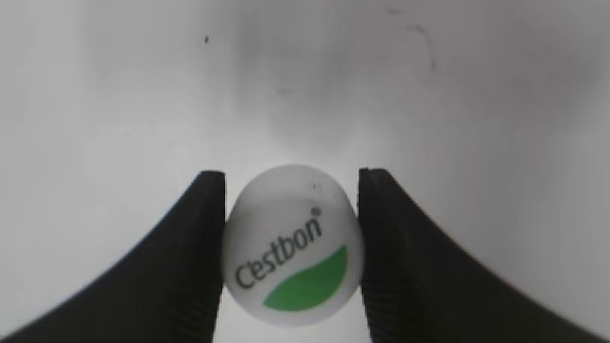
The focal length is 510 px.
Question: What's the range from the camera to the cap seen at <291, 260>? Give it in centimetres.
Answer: Its depth is about 10.4 cm.

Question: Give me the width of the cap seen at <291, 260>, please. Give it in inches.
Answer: Something like 1.1 in.

